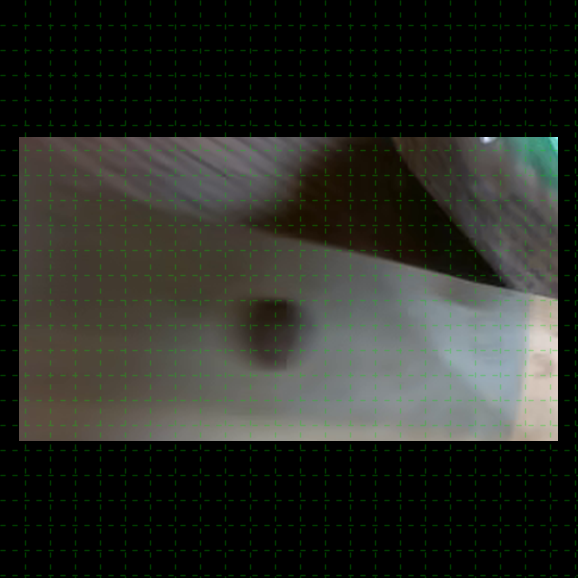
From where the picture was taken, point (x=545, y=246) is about 4.1 inches away.
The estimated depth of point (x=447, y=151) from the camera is 3.9 inches.
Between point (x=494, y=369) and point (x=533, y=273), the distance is 0.8 inches.
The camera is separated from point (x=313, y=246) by 4.1 inches.
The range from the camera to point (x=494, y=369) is 4.1 inches.
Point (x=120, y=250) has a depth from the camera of 3.8 inches.
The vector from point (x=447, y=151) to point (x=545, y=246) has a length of 1.0 inches.
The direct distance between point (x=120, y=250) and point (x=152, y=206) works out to 0.4 inches.
